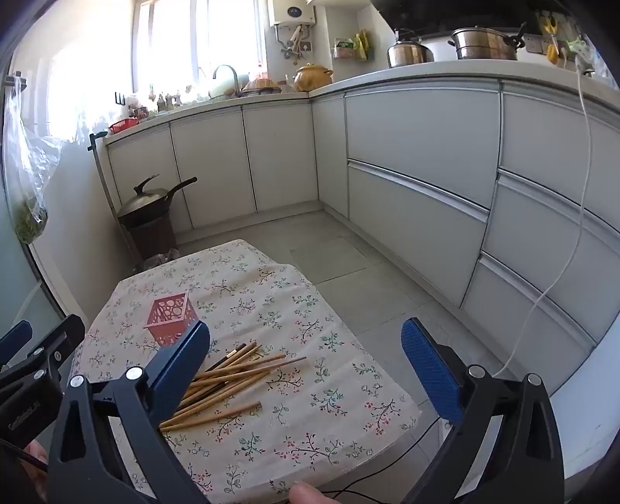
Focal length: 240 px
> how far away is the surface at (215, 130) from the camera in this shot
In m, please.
Approximately 1.086 metres.
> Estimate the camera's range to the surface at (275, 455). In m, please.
0.226 metres, roughly.
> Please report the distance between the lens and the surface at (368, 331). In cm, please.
Somewhere near 71.8 centimetres.
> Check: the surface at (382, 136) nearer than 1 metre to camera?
yes
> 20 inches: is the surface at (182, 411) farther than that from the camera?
no
